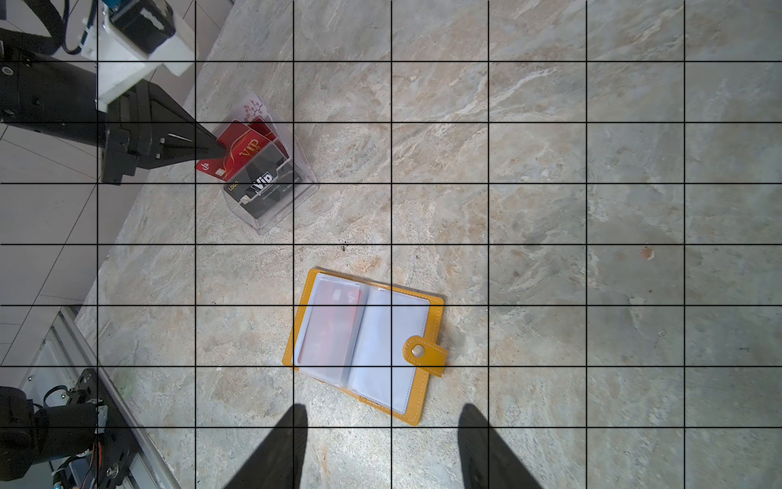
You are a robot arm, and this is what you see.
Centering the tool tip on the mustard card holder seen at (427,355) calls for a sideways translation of 4.2cm to the right.
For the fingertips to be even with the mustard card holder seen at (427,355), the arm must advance 10.3cm.
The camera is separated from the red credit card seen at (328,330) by 28.2cm.
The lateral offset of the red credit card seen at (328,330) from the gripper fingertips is 4.7cm to the left.
